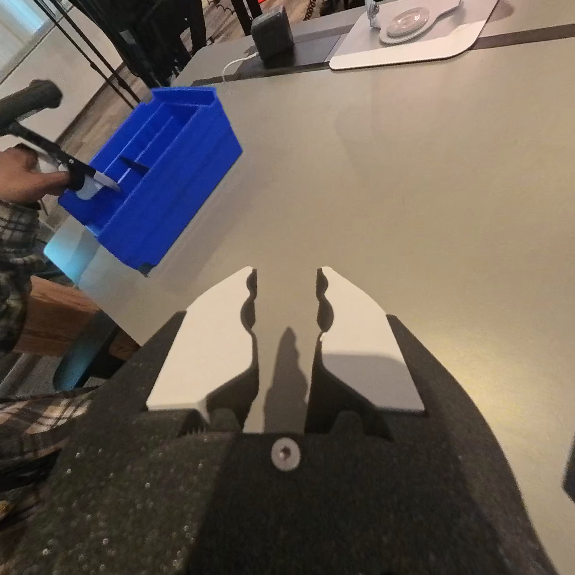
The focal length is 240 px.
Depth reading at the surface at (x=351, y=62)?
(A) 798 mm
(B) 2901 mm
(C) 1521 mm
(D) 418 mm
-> D
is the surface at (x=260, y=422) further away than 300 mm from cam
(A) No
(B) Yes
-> A
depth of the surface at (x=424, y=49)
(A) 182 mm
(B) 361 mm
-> B
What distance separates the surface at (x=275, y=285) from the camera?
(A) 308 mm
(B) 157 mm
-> A
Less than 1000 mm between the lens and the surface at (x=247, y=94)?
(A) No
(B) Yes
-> B
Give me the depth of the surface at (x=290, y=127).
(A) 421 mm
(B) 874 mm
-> A
